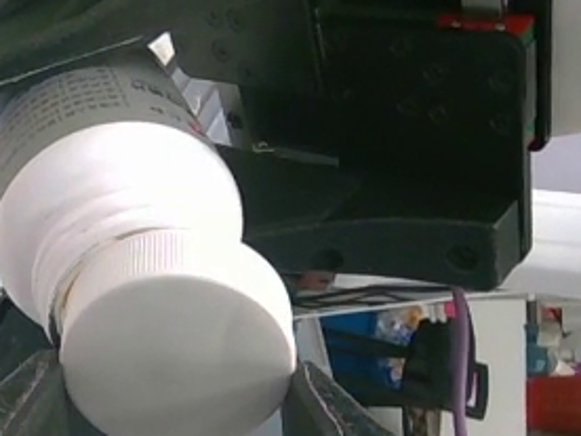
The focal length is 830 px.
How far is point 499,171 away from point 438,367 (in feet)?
6.297

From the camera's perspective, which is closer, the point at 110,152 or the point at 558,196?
the point at 110,152

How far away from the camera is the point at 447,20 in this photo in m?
0.185

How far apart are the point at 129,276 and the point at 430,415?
2616 mm

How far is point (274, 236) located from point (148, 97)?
53mm

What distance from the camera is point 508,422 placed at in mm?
2879

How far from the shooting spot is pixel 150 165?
14.7 cm

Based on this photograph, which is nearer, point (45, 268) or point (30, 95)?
point (45, 268)

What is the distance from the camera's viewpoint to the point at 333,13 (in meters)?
0.199

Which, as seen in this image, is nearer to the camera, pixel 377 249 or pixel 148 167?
pixel 148 167

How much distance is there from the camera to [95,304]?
124 mm

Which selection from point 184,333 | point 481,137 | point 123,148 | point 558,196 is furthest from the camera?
point 558,196

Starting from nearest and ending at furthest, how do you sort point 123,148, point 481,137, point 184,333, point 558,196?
point 184,333, point 123,148, point 481,137, point 558,196

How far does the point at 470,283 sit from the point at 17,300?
0.105 meters

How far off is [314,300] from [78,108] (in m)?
0.704

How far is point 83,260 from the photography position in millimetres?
135

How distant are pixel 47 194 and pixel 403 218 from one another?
87 millimetres

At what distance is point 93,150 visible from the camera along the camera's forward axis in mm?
146

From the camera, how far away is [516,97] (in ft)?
0.600

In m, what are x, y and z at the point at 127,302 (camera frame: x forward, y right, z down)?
(0.124, -0.025, 0.013)

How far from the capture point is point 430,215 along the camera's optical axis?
0.642 feet

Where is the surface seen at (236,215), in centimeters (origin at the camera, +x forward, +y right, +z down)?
(15.8, -1.0, 0.0)

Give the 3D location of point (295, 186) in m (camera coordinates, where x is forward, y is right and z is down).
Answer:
(0.213, 0.001, -0.008)
